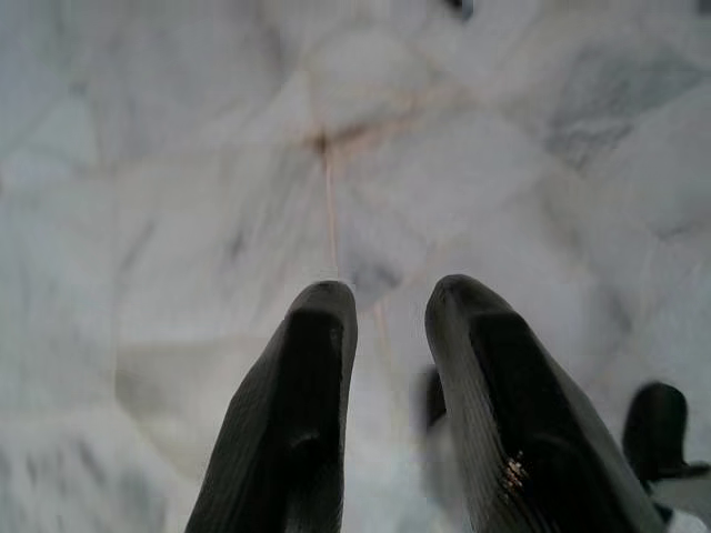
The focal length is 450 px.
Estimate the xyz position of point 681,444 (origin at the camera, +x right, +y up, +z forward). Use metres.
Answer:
(0.438, -0.243, 0.606)

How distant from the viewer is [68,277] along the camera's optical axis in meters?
0.817

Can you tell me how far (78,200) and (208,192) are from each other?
0.259 metres

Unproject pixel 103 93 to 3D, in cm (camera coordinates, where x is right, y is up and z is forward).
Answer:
(-48.5, 32.7, 85.3)

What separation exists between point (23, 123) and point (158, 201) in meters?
0.329

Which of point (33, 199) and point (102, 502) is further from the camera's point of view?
point (33, 199)

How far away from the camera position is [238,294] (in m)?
0.736

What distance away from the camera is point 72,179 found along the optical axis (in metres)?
0.841

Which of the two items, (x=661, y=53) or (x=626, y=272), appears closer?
(x=626, y=272)

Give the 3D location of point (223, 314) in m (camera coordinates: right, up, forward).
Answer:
(-0.219, -0.080, 0.733)

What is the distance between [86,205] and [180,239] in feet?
0.687

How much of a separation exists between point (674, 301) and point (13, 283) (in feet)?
3.655

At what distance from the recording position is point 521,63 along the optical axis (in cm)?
78.6

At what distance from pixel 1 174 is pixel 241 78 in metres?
0.499

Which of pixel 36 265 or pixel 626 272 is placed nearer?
pixel 626 272

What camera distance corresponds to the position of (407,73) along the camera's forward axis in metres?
0.788

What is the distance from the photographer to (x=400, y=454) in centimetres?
65.9

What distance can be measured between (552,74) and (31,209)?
0.983 metres

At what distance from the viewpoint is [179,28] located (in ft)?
2.803

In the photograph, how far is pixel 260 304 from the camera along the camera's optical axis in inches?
28.50

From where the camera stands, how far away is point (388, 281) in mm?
701
